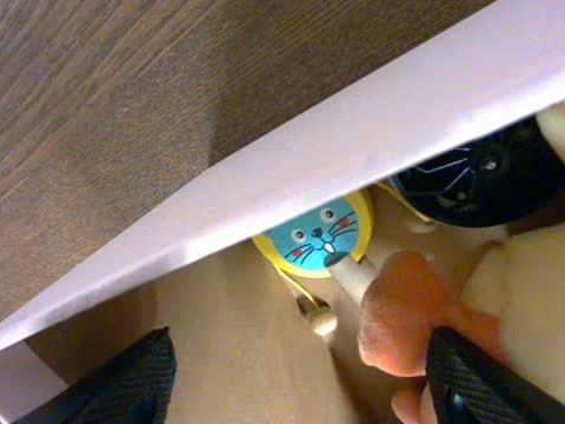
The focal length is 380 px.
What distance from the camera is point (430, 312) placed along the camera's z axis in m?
0.09

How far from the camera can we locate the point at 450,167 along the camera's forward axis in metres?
0.10

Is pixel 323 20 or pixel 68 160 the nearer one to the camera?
pixel 323 20

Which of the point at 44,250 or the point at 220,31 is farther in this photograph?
the point at 44,250

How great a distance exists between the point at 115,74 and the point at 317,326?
13.6 cm

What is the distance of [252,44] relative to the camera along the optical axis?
13.2 cm

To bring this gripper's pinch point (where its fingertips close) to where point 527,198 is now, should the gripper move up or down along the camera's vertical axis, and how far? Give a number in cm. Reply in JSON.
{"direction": "up", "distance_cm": 3.8}

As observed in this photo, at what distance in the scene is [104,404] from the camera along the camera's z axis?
65mm

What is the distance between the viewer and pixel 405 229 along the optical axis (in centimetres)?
14.0

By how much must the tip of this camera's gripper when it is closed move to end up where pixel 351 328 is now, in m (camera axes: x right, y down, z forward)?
(0.026, 0.018, 0.075)

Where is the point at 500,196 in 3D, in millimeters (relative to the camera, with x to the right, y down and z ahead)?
(62, -5, 105)

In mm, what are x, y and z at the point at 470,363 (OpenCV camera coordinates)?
(36, 29, 71)

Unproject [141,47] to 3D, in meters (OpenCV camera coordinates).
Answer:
(-0.053, -0.062, 0.146)

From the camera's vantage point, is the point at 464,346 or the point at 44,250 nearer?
the point at 464,346

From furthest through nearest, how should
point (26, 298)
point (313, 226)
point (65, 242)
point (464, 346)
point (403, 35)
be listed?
1. point (26, 298)
2. point (65, 242)
3. point (313, 226)
4. point (403, 35)
5. point (464, 346)

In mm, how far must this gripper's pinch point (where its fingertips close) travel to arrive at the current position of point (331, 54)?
91

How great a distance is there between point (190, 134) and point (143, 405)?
0.10 metres

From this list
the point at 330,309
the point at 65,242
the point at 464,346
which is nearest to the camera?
the point at 464,346

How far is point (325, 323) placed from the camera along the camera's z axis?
17.2cm

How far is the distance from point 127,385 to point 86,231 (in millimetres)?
148

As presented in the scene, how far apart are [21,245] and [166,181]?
0.12m

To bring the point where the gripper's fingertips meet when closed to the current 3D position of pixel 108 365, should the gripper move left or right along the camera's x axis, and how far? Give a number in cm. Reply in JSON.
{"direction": "left", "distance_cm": 3.7}

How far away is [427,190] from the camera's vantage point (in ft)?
0.36

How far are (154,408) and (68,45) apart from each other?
0.466 ft

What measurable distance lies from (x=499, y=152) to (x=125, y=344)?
0.356 feet

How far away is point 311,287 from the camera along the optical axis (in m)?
0.17

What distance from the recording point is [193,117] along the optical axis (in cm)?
15.2
